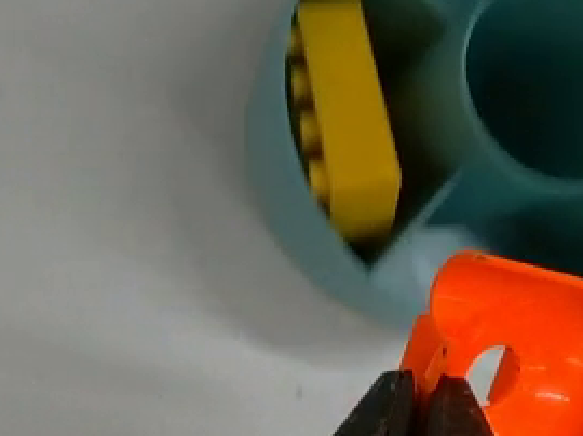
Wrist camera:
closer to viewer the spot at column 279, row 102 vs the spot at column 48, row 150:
the spot at column 279, row 102
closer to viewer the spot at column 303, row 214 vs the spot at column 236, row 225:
the spot at column 303, row 214
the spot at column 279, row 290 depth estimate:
32.5 cm
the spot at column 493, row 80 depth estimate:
29.2 cm
